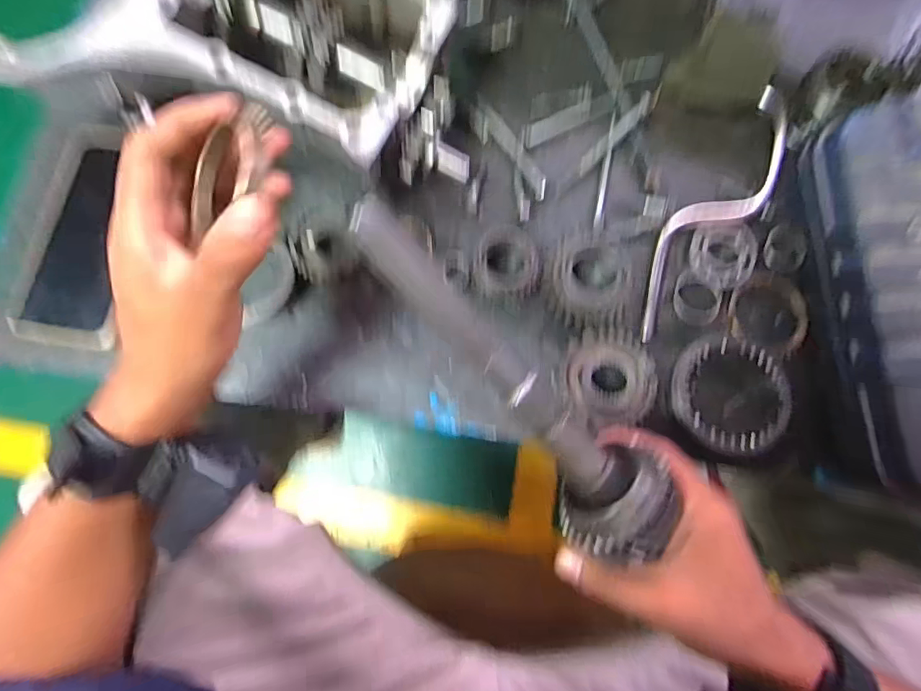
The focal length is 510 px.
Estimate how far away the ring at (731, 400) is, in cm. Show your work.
Endpoints: (668, 400), (794, 400)
Actual span ≈ 9.1 cm
Span in the image = 794 − 668 = 126 px
Distance = focal length × actual span ÷ span in the image = 510 × 9.1 ÷ 126 = 36.8 cm
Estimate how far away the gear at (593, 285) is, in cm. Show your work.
Endpoints: (593, 232), (593, 327)
Actual span ≈ 7.2 cm
Span in the image = 327 − 232 = 95 px
Distance = focal length × actual span ÷ span in the image = 510 × 7.2 ÷ 95 = 38.7 cm
